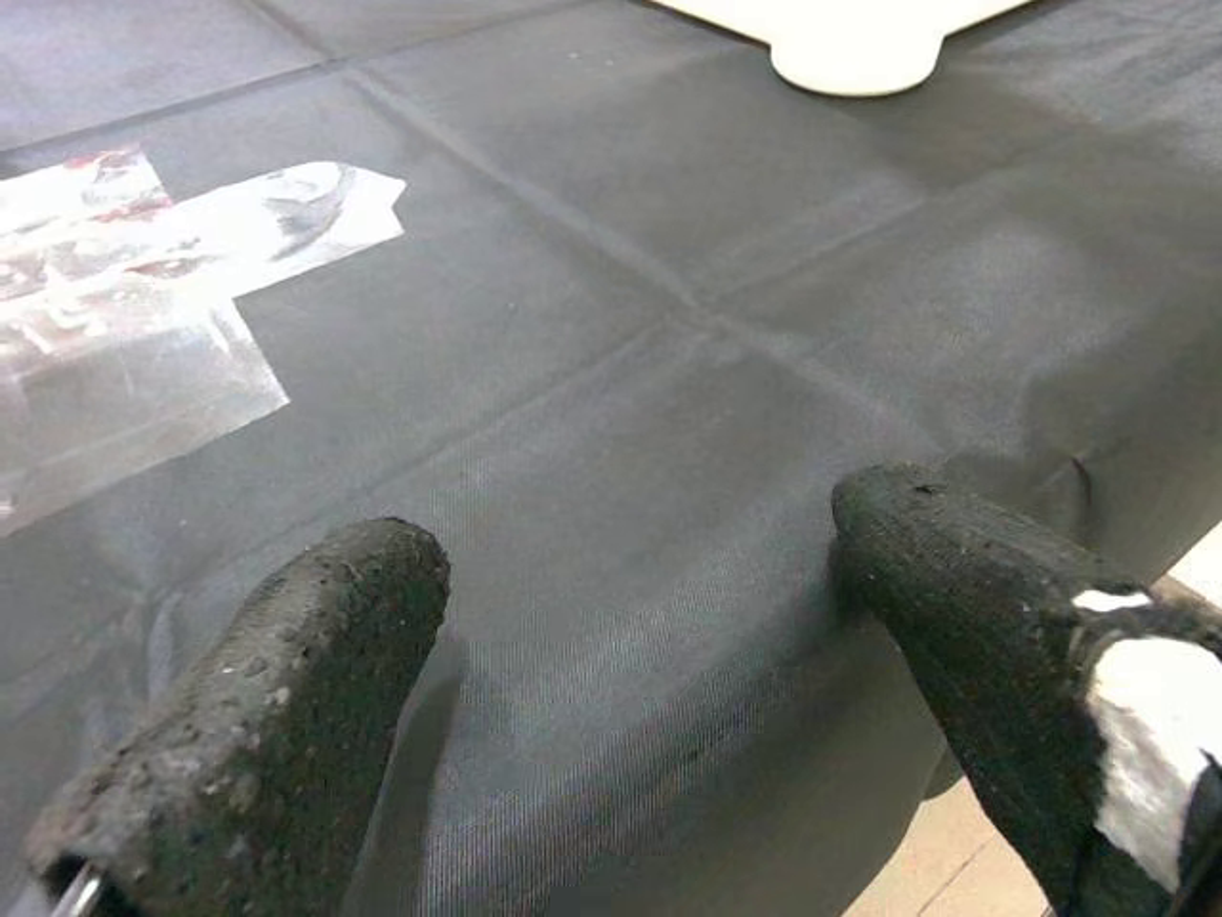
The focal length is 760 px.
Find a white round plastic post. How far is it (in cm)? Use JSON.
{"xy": [833, 46], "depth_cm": 25.4}
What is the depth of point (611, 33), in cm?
28.9
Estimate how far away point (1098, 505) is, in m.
0.147
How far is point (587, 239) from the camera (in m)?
0.198
